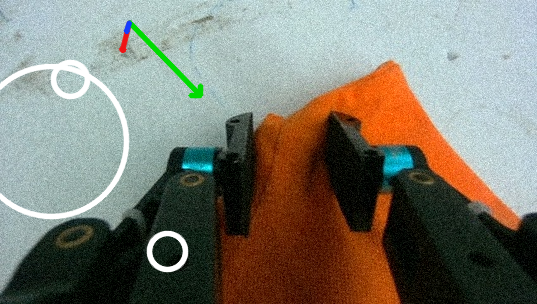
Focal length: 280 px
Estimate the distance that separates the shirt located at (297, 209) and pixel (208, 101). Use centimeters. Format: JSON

{"estimate_cm": 5.9}

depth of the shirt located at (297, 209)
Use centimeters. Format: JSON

{"estimate_cm": 9.5}

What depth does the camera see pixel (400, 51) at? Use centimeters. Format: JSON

{"estimate_cm": 14.0}

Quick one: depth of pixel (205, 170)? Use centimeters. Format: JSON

{"estimate_cm": 8.0}

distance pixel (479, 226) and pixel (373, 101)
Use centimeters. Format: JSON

{"estimate_cm": 6.5}

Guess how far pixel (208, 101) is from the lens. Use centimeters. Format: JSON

{"estimate_cm": 11.6}

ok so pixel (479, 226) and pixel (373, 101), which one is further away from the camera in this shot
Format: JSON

{"estimate": "pixel (373, 101)"}

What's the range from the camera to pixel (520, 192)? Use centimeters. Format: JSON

{"estimate_cm": 12.0}

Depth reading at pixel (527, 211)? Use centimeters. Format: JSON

{"estimate_cm": 11.7}

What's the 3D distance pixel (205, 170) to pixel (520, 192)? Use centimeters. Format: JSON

{"estimate_cm": 13.5}

